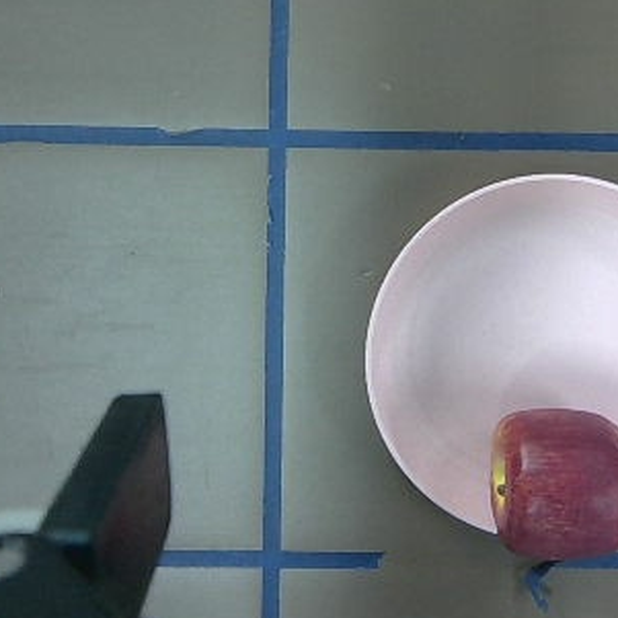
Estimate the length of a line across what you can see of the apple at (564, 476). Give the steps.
True span ≈ 7.2 cm
Edge pixels: (564, 409), (564, 559)
Apparent span = 559 − 409 = 150 px
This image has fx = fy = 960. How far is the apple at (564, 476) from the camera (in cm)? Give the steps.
Distance = focal length × true span / apparent span = 960 × 7.2 / 150 = 46.1 cm
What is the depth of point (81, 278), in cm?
52.6
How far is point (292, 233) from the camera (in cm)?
52.6
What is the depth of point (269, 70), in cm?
51.8
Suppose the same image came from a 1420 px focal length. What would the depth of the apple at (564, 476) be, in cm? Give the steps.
Distance = focal length × true span / apparent span = 1420 × 7.2 / 150 = 68.2 cm
